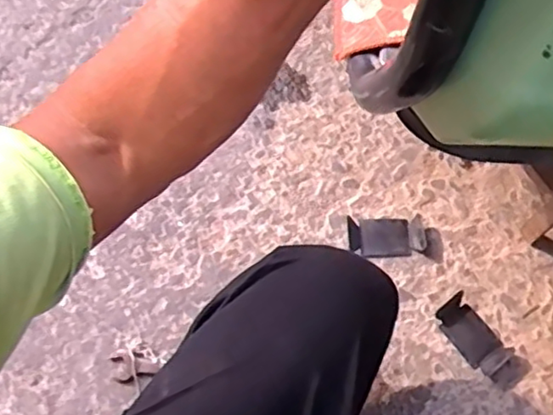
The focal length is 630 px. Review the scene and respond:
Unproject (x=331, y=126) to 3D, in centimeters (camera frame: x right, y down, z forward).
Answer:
(9.1, -13.3, 103.4)

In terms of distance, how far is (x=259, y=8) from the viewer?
33.3 centimetres

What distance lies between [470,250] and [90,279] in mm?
560

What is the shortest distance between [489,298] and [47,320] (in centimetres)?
63.4

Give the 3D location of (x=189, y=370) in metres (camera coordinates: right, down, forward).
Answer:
(-0.080, 0.150, 0.588)

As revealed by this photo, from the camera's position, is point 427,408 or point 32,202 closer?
point 32,202

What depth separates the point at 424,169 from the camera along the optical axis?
1006 mm

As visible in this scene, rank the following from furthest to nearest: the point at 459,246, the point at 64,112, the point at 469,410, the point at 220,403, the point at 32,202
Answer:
the point at 459,246 > the point at 469,410 > the point at 220,403 > the point at 64,112 > the point at 32,202

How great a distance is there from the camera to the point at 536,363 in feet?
2.870

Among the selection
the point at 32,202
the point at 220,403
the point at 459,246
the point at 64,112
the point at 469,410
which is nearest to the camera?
the point at 32,202

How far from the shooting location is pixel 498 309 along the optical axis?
35.81 inches

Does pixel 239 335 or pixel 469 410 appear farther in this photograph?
pixel 469 410

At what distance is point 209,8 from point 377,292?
375 mm

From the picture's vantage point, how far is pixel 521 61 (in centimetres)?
37.6

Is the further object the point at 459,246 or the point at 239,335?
the point at 459,246

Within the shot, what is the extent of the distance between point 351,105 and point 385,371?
433mm

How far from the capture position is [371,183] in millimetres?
996

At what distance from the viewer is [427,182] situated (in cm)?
99.6

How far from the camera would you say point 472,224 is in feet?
3.161

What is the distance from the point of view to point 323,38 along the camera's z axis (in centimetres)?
110.2

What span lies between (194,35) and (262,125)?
2.256ft

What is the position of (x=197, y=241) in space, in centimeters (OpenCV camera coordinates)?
(-11.7, 5.1, 94.7)

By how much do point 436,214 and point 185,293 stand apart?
39.8 centimetres
